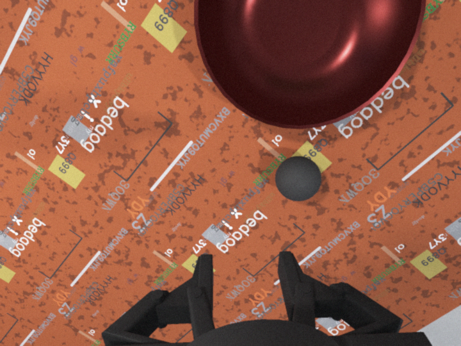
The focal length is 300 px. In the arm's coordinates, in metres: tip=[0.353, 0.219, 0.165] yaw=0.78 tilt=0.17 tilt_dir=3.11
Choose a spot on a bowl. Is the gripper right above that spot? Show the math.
Bowl: at (305, 54)
Where the gripper would land: (250, 150)
Gap right in the image ~ 0.046 m
Gap up in the image ~ 0.088 m
Image right, in the arm's axes = (cos(yaw), sin(yaw)) = (cos(0.78), sin(0.78)) = (0.711, 0.703)
Image up, in the arm's axes = (-sin(yaw), cos(yaw)) = (-0.703, 0.711)
Move = gap right * image right + gap up * image up = 0.046 * (0.711, 0.703) + 0.088 * (-0.703, 0.711) = (-0.029, 0.095) m
Goal = tip + move = (0.353, 0.219) + (-0.029, 0.095) = (0.324, 0.314) m
Distance to move = sqrt((-0.029)**2 + 0.095**2) = 0.099 m
Lined up (within 0.02 m)? 0.099 >= 0.02, so no
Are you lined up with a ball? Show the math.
Ball: at (298, 178)
Where the gripper would land: (250, 150)
Gap right in the image ~ 0.042 m
Gap up in the image ~ -0.012 m
Image right, in the arm's axes = (cos(yaw), sin(yaw)) = (cos(0.78), sin(0.78)) = (0.711, 0.703)
Image up, in the arm's axes = (-sin(yaw), cos(yaw)) = (-0.703, 0.711)
Move = gap right * image right + gap up * image up = 0.042 * (0.711, 0.703) + (-0.012) * (-0.703, 0.711) = (0.038, 0.021) m
Goal = tip + move = (0.353, 0.219) + (0.038, 0.021) = (0.391, 0.240) m
Distance to move = sqrt(0.038**2 + 0.021**2) = 0.043 m
Lined up (within 0.02 m)? 0.043 >= 0.02, so no
